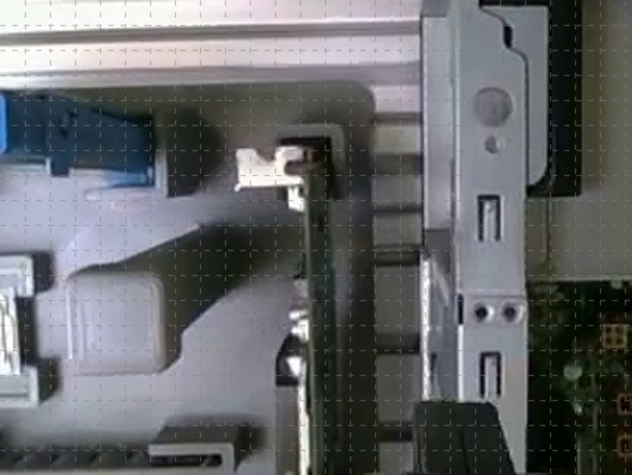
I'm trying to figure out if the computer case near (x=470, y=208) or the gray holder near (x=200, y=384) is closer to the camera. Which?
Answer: computer case
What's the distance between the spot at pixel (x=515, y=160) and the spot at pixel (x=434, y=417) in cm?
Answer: 7.1
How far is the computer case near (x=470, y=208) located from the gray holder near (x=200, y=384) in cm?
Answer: 20.9
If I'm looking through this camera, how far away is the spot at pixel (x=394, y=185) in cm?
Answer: 37.5
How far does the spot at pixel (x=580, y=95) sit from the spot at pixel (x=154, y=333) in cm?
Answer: 13.0
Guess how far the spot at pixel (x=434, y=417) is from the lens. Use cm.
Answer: 16.1
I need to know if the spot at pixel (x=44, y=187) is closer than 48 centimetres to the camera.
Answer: yes
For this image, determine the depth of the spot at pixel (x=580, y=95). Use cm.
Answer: 20.3
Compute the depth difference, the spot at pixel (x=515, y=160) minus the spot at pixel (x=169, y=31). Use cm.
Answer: -17.4
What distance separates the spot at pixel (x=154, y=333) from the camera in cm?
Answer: 24.3
